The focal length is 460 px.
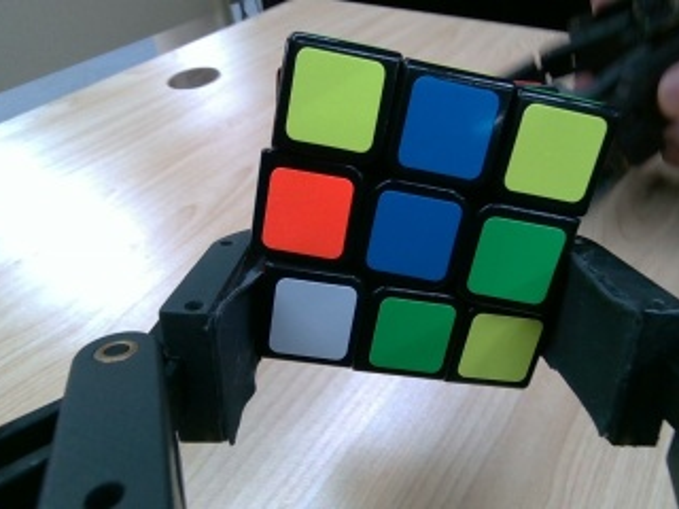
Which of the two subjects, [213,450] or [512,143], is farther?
[213,450]

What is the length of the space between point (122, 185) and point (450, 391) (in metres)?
0.251

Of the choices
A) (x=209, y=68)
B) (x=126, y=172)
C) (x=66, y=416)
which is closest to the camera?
(x=66, y=416)

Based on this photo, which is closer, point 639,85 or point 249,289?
point 249,289

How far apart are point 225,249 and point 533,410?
0.138 m

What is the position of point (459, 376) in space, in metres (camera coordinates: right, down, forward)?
(0.024, 0.025, 0.093)

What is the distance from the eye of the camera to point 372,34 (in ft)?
1.575

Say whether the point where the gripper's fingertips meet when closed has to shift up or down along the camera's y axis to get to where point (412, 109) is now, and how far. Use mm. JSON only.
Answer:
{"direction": "up", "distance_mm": 27}

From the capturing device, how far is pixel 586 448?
16.0cm

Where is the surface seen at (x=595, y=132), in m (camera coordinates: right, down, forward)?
(0.045, -0.022, 0.080)

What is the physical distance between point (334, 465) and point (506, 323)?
10.3 centimetres

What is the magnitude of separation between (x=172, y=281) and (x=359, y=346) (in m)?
0.173

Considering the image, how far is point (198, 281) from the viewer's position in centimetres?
8.2

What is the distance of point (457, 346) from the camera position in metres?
0.091

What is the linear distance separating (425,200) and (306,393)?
0.411 ft

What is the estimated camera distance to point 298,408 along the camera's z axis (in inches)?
7.16

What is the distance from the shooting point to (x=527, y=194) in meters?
0.083

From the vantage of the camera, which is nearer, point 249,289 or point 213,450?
point 249,289

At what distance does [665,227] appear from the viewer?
0.236m

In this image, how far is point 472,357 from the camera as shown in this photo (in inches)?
3.62

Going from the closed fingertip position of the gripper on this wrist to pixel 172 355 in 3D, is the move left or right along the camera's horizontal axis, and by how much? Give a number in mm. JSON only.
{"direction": "left", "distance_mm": 39}

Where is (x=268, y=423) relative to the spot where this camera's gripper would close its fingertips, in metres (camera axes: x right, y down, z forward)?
(-0.040, 0.063, 0.067)

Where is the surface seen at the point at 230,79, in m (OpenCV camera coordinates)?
(-0.100, -0.162, 0.427)

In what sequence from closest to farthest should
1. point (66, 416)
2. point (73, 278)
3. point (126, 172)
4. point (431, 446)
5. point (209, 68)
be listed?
point (66, 416), point (431, 446), point (73, 278), point (126, 172), point (209, 68)

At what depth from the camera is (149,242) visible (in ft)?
0.870

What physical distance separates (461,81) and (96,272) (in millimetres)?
233

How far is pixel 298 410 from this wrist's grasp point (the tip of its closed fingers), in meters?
0.096
